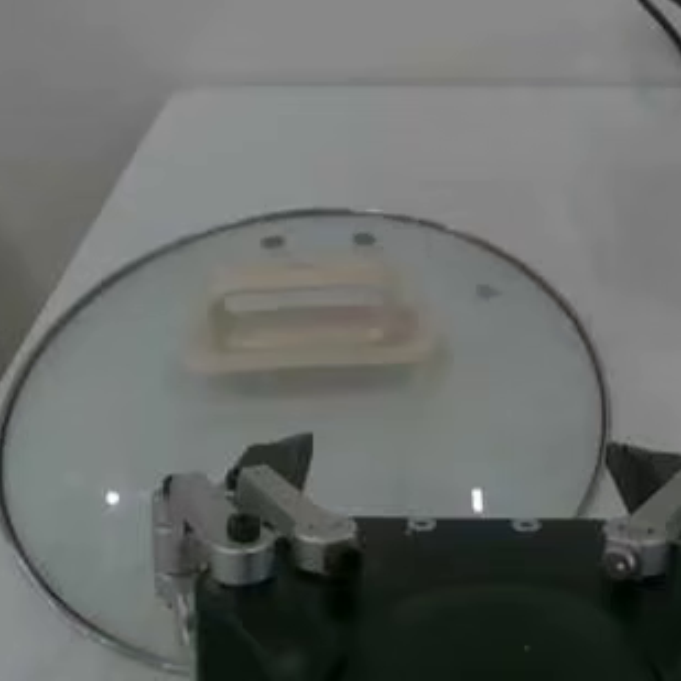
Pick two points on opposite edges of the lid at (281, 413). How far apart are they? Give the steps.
Actual span ≈ 28.3 cm
Edge pixels: (0, 523), (566, 303)
Apparent span = √((566 − 0)² + (523 − 303)²) = 607 px
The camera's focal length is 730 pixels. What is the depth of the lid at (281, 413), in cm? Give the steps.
Distance from the camera = focal length × actual span / apparent span = 730 × 28.3 / 607 = 34.0 cm
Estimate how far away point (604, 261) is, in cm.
43.7
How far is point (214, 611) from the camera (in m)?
0.140
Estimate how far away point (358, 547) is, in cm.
15.3
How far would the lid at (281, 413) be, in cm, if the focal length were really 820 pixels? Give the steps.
Distance from the camera = focal length × actual span / apparent span = 820 × 28.3 / 607 = 38.2 cm
